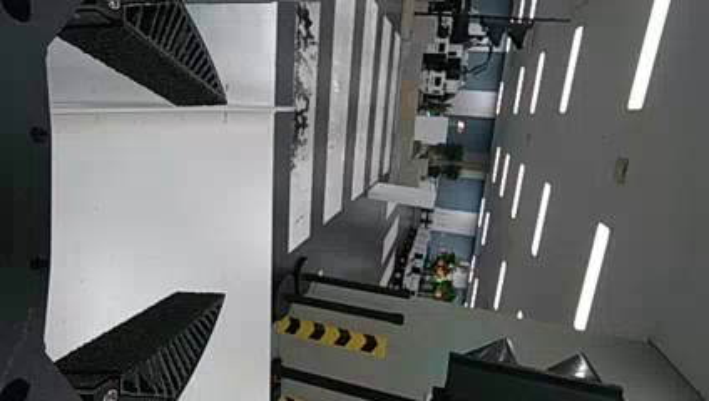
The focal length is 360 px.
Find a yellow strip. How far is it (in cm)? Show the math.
Location: (355, 345)
Opposite edges: (277, 325), (385, 348)
Apparent size = √((385 − 277)² + (348 − 325)²) = 110 px
Actual size ≈ 78.2 cm
Depth = focal length × actual size ÷ apparent size = 360 × 78.2 ÷ 110 = 255.9 cm
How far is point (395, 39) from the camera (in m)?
5.487
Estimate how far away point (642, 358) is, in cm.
249.0
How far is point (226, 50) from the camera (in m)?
0.486
